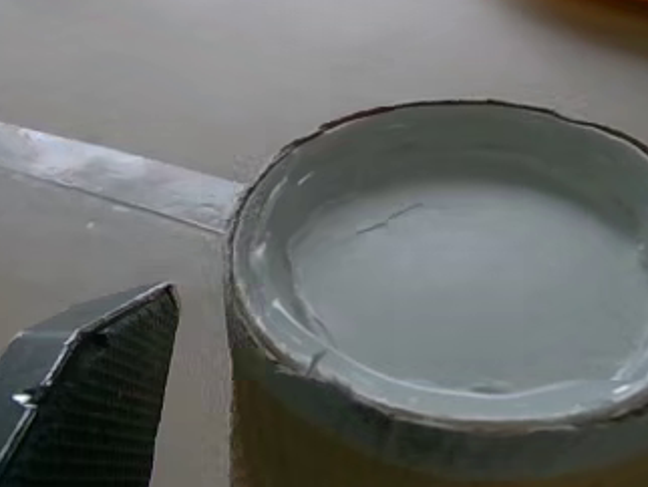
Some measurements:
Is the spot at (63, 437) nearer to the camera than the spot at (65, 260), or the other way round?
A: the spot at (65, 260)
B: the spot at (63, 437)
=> B
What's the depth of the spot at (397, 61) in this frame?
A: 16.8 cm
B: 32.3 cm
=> B
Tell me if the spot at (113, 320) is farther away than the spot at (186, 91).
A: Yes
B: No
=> B
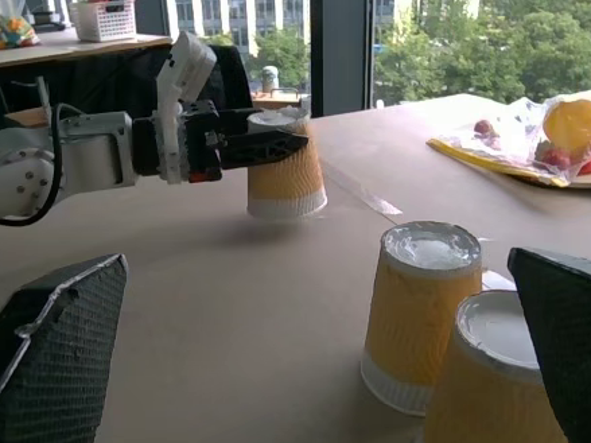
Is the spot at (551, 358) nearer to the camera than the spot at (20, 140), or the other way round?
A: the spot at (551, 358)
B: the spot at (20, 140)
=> A
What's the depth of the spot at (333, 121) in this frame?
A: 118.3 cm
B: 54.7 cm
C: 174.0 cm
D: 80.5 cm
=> D
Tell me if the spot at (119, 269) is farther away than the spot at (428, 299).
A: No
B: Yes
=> A
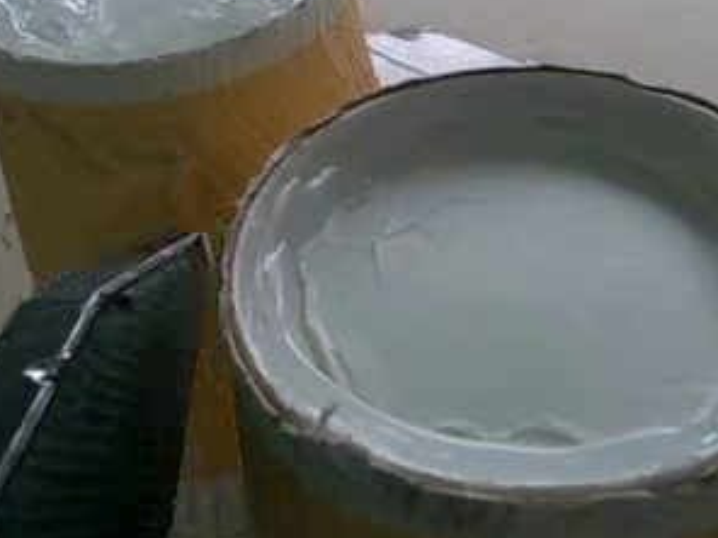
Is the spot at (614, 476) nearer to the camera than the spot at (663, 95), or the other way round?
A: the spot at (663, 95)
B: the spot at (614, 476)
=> B
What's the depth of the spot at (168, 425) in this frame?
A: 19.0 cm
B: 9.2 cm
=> B
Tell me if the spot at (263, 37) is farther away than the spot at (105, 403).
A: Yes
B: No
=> A
